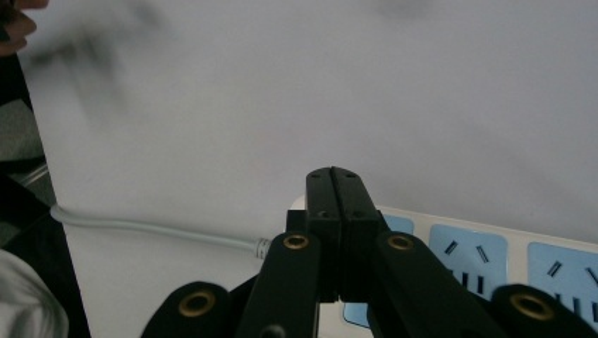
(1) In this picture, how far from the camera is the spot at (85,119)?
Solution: The camera is 29.6 centimeters from the spot at (85,119).
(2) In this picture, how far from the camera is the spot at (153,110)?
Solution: The camera is 28.0 centimeters from the spot at (153,110).
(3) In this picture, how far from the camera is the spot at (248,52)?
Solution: The camera is 28.6 centimeters from the spot at (248,52).
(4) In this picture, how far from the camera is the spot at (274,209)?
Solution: The camera is 20.8 centimeters from the spot at (274,209).
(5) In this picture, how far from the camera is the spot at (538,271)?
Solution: The camera is 13.4 centimeters from the spot at (538,271).
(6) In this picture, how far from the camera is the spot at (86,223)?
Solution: The camera is 22.8 centimeters from the spot at (86,223).
